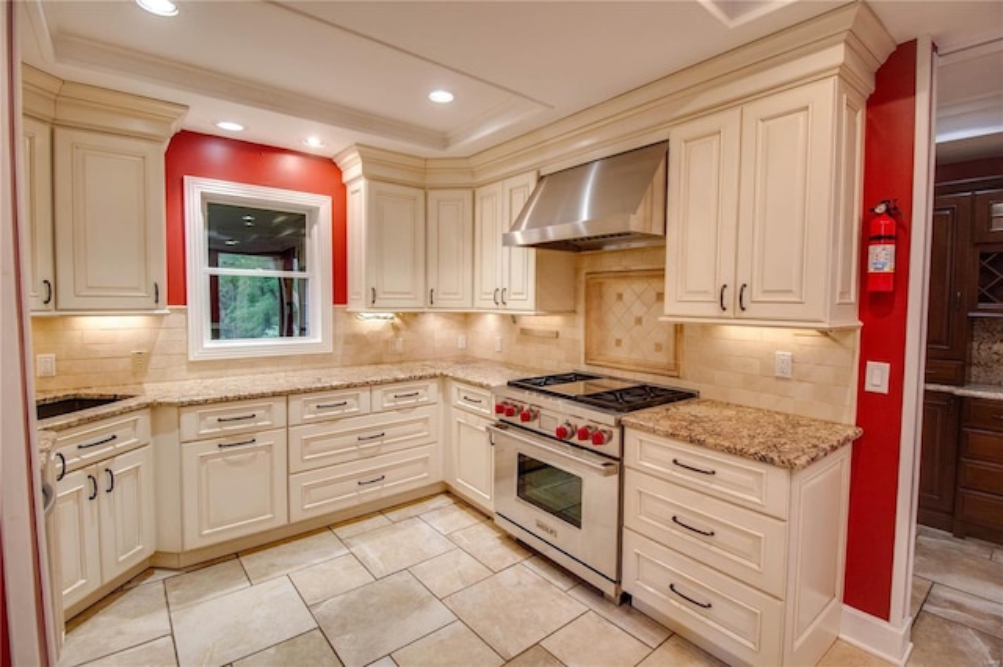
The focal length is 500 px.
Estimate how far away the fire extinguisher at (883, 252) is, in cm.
208.8
